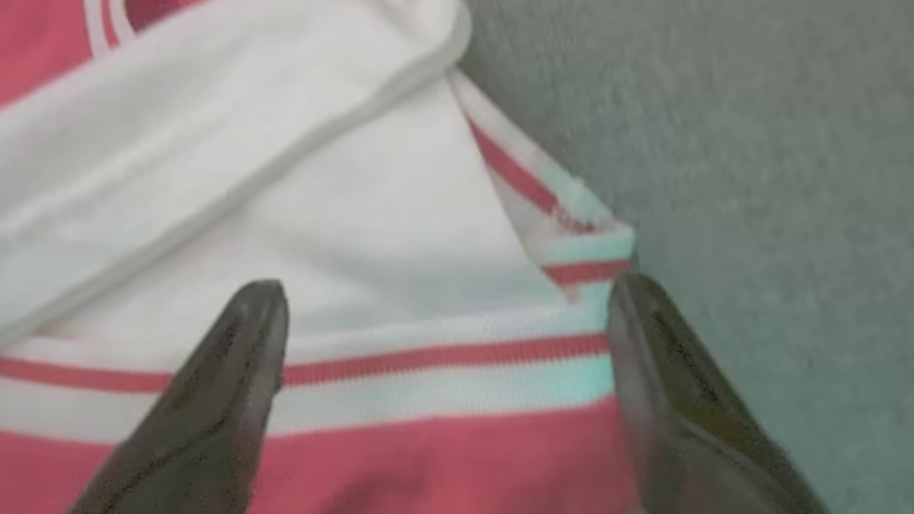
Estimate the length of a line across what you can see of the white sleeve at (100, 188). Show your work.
True size ~ 3.7 cm
Opposite edges: (46, 86), (143, 270)
Size in pixels = sqrt((143 - 46)**2 + (270 - 86)**2) = 208 px
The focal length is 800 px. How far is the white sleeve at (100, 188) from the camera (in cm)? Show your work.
Depth = focal length * true size / size in pixels = 800 * 3.7 / 208 = 14.2 cm
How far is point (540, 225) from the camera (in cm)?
13.5
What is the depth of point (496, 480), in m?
0.127
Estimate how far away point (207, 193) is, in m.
0.137
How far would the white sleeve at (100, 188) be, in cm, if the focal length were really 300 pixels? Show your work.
Depth = focal length * true size / size in pixels = 300 * 3.7 / 208 = 5.3 cm
